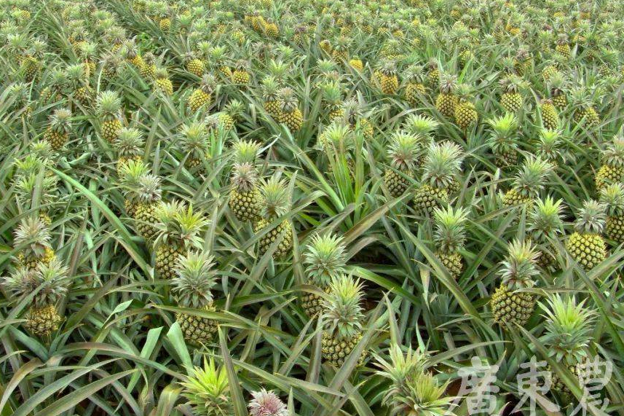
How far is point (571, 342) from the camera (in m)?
1.293
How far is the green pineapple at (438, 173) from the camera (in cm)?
193.2
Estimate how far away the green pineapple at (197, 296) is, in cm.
150.3
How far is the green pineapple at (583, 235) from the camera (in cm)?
173.0
